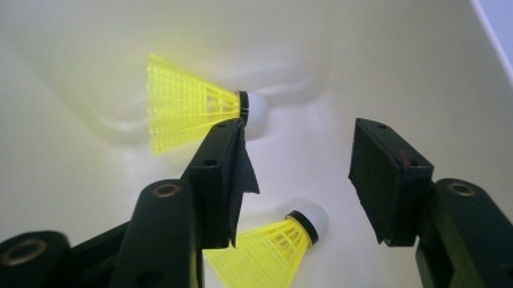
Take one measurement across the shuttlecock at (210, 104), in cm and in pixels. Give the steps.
Real size ≈ 7.8 cm
Opposite edges: (148, 104), (265, 104)
Size in pixels = 265 − 148 = 117 px
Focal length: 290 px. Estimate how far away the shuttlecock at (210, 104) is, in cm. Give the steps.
Depth = focal length × real size ÷ size in pixels = 290 × 7.8 ÷ 117 = 19.3 cm
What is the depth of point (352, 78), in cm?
24.4
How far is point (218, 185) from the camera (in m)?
0.078
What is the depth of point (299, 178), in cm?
22.1
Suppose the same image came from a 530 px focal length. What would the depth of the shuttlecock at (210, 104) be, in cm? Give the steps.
Depth = focal length × real size ÷ size in pixels = 530 × 7.8 ÷ 117 = 35.3 cm
